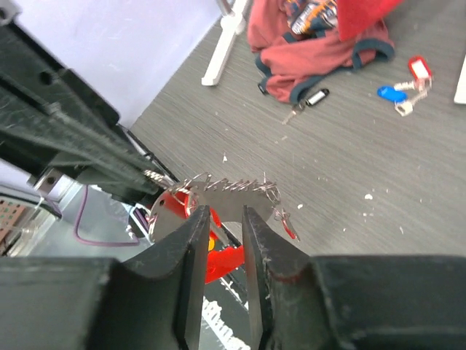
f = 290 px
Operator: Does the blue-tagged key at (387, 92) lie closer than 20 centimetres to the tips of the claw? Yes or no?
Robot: no
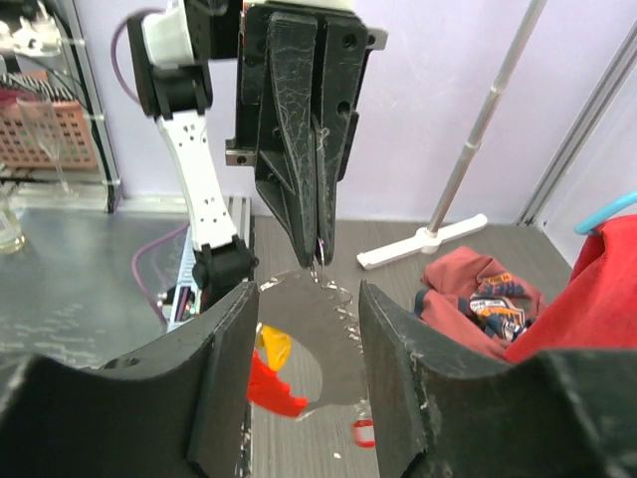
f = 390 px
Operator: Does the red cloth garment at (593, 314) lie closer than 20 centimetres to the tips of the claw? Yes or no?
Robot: no
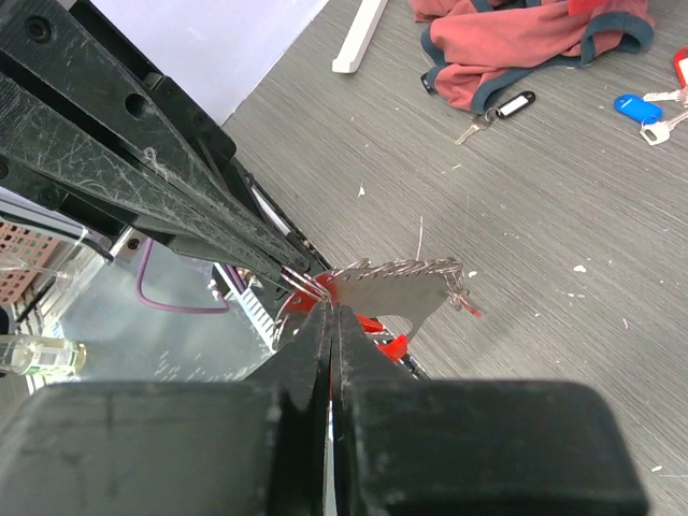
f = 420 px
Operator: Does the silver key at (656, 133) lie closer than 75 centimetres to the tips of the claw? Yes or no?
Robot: yes
